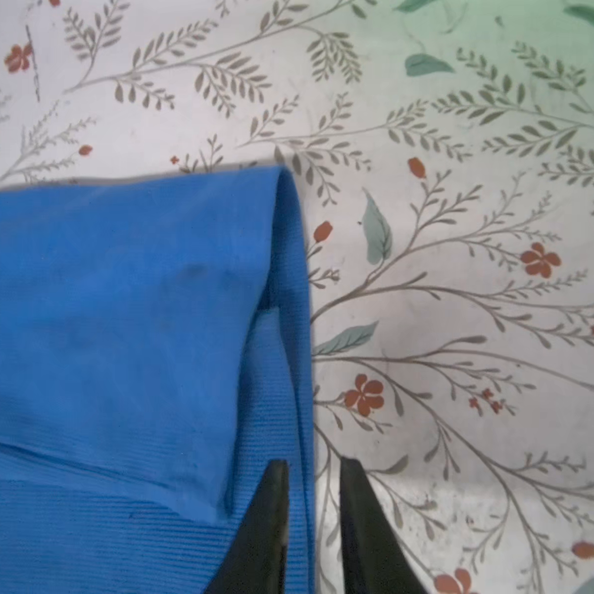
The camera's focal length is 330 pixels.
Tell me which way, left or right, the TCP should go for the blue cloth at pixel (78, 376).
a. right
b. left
b.

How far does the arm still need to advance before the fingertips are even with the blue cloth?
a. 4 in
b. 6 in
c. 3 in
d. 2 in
d.

